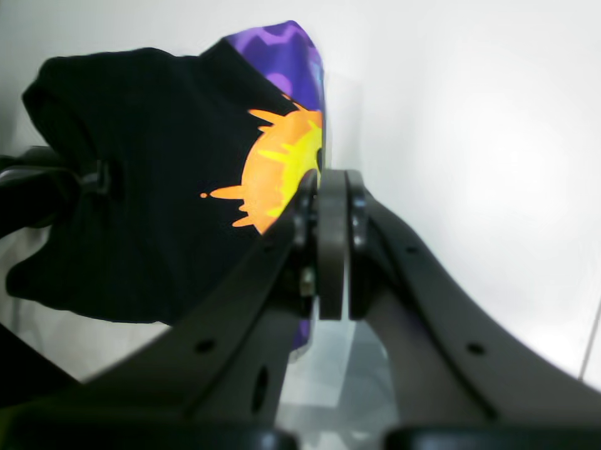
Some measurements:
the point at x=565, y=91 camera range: 6 inches.
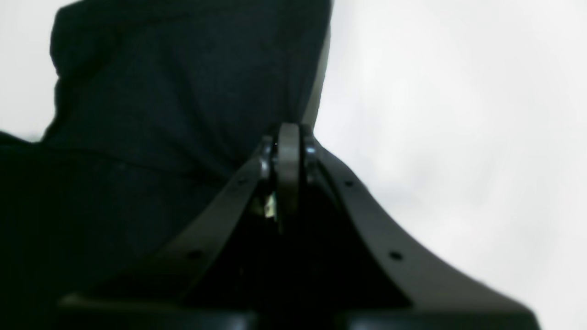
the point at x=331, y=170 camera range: 4 inches.
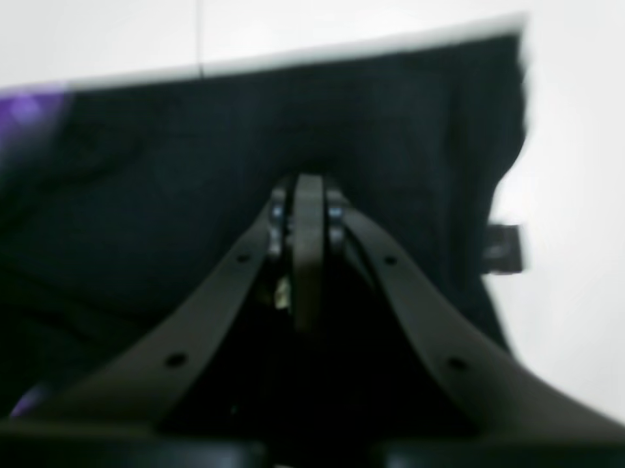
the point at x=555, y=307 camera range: 6 inches.
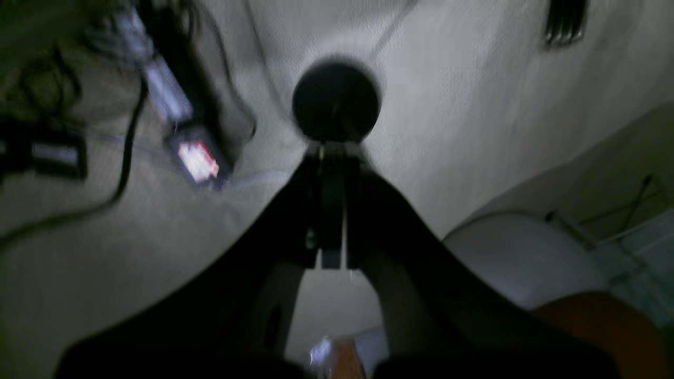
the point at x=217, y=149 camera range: 24 inches.
